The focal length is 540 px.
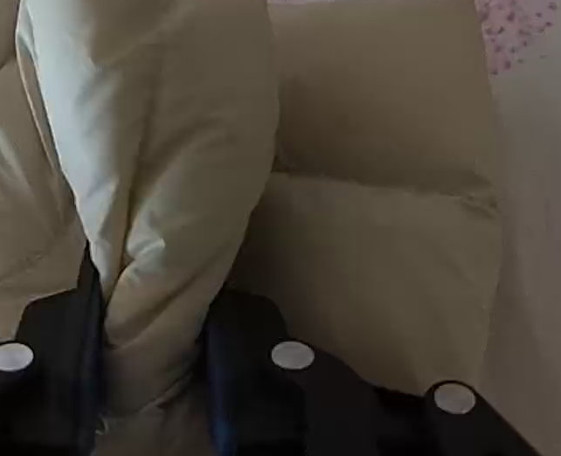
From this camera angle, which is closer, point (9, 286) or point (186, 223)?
point (186, 223)

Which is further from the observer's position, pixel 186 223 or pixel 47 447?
pixel 186 223

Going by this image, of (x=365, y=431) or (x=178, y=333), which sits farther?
(x=178, y=333)

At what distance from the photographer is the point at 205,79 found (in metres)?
0.092

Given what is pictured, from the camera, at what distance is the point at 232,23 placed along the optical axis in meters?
0.096

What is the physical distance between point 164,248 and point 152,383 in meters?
0.026

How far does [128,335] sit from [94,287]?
11 mm

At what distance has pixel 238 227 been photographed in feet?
0.326

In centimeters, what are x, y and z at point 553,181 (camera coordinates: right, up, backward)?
(8.6, 1.0, -15.2)

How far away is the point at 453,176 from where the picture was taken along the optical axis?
134 mm

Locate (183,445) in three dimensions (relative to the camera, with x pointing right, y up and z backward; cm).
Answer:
(-1.7, -4.3, -9.9)

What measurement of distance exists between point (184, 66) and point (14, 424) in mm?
66

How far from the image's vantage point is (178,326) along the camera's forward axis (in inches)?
3.70

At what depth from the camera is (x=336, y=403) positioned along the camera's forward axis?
0.254ft

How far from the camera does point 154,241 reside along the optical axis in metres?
0.090

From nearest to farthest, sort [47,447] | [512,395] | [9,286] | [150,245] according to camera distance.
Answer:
[47,447], [150,245], [9,286], [512,395]

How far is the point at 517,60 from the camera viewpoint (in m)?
0.170

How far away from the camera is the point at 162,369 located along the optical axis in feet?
0.310

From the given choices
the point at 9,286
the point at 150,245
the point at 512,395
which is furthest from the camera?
the point at 512,395

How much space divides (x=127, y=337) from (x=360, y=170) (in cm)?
6.8

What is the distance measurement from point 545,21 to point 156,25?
14.8 cm

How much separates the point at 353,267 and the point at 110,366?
0.058m

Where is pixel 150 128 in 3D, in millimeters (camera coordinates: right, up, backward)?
(-22, 17, -89)
